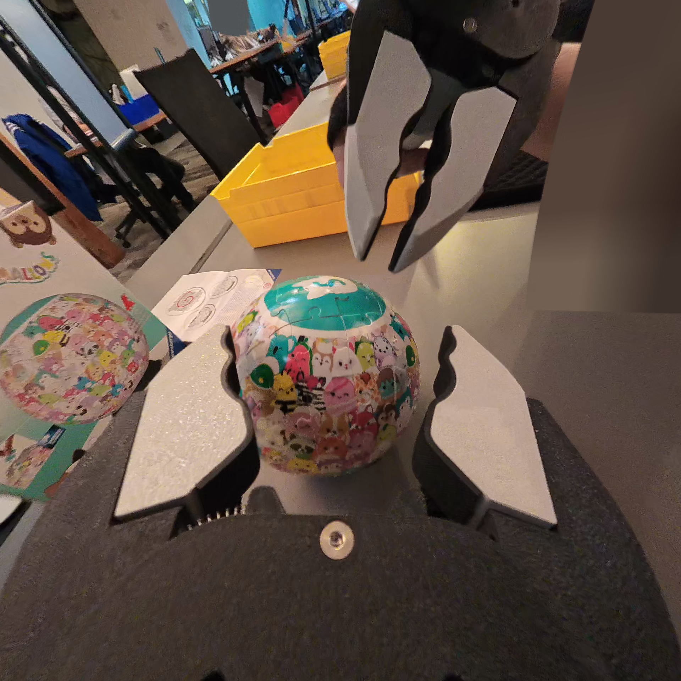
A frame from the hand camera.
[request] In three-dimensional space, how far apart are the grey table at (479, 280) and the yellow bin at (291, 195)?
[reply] approximately 27.6 centimeters
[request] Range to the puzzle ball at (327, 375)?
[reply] approximately 12.8 centimeters
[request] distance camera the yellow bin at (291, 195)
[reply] approximately 40.1 centimeters
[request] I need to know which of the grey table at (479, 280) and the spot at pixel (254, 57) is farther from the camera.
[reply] the spot at pixel (254, 57)
